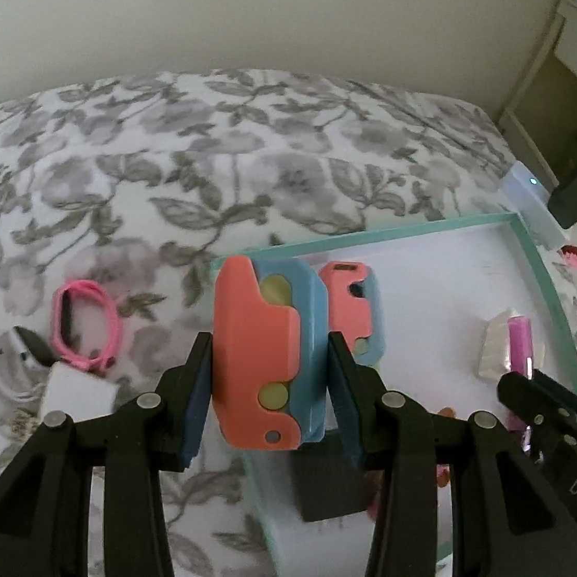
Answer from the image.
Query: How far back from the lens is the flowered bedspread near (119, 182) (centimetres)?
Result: 25.4 cm
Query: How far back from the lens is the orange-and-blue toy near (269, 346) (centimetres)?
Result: 10.1 cm
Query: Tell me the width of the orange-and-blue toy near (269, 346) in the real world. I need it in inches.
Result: 1.5 in
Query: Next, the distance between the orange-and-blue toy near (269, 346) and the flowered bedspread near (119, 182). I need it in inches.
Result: 8.8 in
